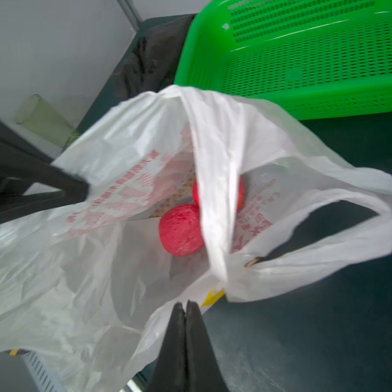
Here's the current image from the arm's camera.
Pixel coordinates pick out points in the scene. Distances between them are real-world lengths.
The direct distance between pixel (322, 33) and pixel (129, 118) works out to 46.3 cm.
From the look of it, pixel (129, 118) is 14.5 cm from the camera.
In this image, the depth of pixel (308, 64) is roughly 41.4 cm.
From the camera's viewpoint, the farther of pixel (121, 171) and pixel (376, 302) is pixel (376, 302).
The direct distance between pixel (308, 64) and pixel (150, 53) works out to 29.8 cm.
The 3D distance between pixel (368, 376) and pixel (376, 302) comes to 7.0 cm.
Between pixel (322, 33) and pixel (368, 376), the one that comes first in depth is pixel (368, 376).
